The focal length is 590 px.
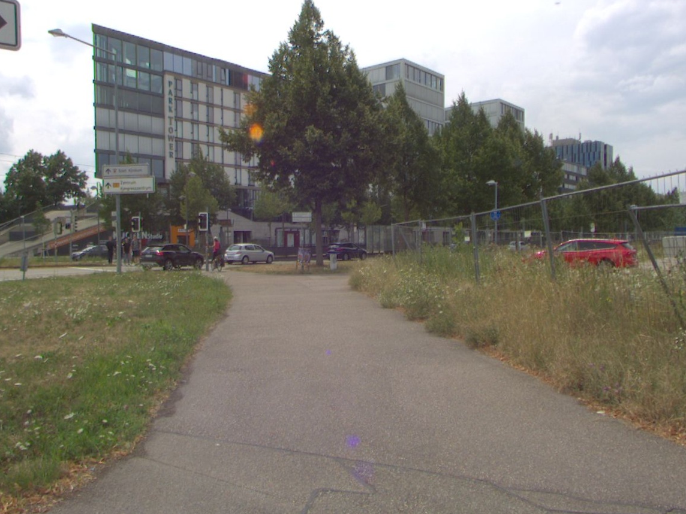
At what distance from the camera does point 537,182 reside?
5436cm

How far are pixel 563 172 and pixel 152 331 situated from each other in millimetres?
52000

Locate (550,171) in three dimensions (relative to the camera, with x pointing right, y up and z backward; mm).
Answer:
(18728, 7477, -55227)

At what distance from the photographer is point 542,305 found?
291 inches

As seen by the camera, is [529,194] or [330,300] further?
[529,194]

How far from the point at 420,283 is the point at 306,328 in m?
3.10

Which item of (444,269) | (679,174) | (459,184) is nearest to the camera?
(679,174)

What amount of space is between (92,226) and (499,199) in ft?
172

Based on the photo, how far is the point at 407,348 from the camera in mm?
8021

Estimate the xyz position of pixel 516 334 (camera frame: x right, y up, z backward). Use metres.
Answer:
(2.09, -0.90, -7.35)

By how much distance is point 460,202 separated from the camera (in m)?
47.7

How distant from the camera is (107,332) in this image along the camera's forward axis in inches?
343

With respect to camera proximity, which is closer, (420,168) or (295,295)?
(295,295)

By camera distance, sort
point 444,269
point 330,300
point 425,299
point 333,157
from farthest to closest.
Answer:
point 333,157 > point 330,300 > point 444,269 > point 425,299

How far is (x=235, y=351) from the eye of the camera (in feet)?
26.6

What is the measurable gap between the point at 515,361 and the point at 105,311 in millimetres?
7998

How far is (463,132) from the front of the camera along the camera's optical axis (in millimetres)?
49336

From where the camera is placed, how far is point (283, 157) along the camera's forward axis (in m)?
33.3

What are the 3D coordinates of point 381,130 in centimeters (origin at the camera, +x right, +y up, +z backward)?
(190, 619, -3003)

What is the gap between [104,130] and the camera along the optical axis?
75656 mm

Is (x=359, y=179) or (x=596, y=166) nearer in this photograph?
(x=359, y=179)

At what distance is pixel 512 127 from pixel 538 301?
53.8 m

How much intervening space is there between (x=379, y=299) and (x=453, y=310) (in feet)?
12.1
